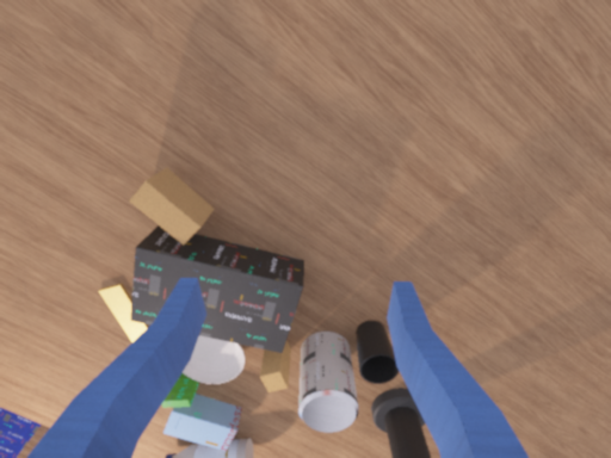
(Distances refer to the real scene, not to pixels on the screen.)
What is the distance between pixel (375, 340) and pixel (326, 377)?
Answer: roughly 81 mm
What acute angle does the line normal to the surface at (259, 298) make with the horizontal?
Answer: roughly 90°
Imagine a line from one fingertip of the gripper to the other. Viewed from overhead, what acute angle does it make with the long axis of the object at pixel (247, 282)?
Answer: roughly 15°
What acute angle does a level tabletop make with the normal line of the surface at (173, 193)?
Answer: roughly 0°
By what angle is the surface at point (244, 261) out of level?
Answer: roughly 90°
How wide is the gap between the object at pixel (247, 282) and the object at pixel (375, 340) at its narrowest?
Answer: roughly 100 mm
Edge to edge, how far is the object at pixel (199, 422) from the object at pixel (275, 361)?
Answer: roughly 134 mm
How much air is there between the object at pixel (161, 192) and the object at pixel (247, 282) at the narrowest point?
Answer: roughly 13 mm
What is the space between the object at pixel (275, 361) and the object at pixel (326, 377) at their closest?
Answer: roughly 15 mm
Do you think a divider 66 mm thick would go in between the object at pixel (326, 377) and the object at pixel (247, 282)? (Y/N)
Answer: N
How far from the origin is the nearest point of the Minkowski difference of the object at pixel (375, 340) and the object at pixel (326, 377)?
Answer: roughly 11 mm
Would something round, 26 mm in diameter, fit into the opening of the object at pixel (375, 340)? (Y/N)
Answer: Y
